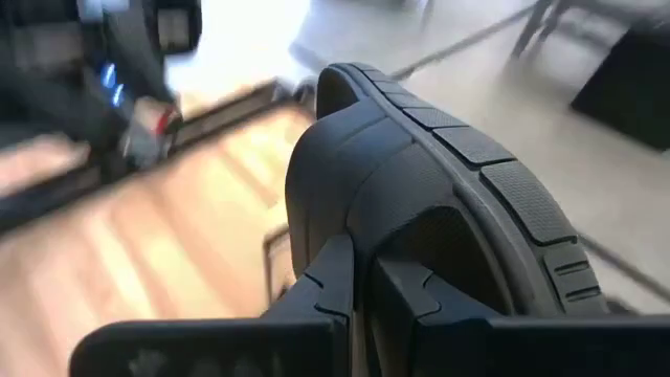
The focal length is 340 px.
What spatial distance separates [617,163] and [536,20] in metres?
1.122

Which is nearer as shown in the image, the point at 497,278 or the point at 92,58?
the point at 497,278

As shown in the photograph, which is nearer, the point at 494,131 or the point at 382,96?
the point at 382,96

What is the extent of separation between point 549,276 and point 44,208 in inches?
26.20

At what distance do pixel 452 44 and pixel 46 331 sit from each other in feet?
10.111

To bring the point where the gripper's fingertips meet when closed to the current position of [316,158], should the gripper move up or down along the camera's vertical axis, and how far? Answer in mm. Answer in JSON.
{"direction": "up", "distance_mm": 29}

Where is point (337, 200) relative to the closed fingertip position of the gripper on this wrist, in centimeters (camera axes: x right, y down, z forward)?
(-0.9, -1.5, 0.1)

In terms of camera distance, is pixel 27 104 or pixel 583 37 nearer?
pixel 27 104

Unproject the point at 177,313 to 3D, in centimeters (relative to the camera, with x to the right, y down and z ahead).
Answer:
(-21.0, 16.9, 46.1)

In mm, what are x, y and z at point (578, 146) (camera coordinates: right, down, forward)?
(1614, -276, 2238)

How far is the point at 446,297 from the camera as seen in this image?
0.065m

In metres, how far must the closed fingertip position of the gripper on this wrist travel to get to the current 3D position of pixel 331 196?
0.020

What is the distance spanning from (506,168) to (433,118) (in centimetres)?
3.2

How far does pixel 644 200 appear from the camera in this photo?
197.6cm

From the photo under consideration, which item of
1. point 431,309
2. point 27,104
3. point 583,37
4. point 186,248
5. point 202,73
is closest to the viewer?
point 431,309

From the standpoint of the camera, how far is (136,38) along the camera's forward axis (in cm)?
19.8

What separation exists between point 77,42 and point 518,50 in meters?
3.334

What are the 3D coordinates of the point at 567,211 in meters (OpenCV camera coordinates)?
(1.298, 0.127, 1.882)

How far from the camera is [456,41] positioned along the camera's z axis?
2859 millimetres

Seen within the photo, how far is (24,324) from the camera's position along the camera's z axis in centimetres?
43.4

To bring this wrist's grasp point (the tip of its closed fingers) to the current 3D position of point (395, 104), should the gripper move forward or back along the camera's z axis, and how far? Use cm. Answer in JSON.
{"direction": "forward", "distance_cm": 2.4}

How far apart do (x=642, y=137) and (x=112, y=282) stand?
2944 mm

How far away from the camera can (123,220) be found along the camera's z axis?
546mm

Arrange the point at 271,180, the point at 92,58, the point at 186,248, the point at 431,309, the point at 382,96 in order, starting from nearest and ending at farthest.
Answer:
the point at 431,309, the point at 382,96, the point at 92,58, the point at 186,248, the point at 271,180

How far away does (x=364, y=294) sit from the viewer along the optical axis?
9.6 centimetres

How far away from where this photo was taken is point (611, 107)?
7.265ft

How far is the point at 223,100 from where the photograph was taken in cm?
75.6
